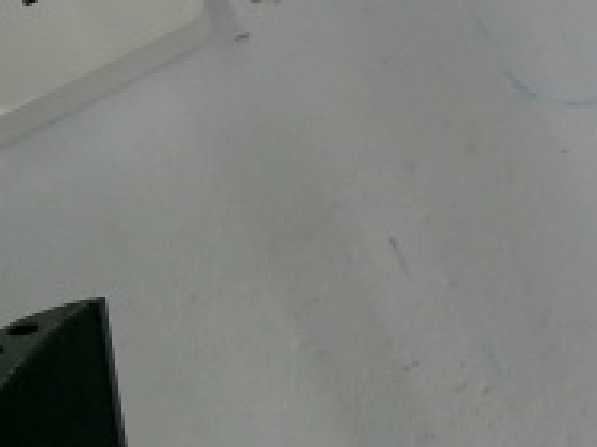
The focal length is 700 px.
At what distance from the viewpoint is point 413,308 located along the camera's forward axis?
9.56 inches

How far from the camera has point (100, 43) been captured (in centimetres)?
20.5

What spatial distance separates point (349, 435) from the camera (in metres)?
0.242

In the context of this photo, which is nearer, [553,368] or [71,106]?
[71,106]

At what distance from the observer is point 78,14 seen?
8.05 inches

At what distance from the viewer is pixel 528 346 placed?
246 mm

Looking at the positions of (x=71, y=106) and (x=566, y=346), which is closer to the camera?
(x=71, y=106)

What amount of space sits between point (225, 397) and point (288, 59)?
117 mm

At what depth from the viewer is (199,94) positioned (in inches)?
9.29

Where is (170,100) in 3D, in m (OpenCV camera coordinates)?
(-0.041, -0.040, 0.236)

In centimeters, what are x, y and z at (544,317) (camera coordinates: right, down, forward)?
(9.1, 3.5, 24.6)

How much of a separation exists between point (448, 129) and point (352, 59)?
0.041 metres

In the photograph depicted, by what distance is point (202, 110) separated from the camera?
23.6cm

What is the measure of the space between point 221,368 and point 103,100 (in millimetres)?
96

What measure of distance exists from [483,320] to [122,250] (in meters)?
0.127

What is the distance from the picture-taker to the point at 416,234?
24.2 cm

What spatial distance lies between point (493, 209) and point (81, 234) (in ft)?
0.460

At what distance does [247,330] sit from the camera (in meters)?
0.239

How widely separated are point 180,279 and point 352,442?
0.273 feet

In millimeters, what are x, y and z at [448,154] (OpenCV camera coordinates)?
(53, -24, 242)
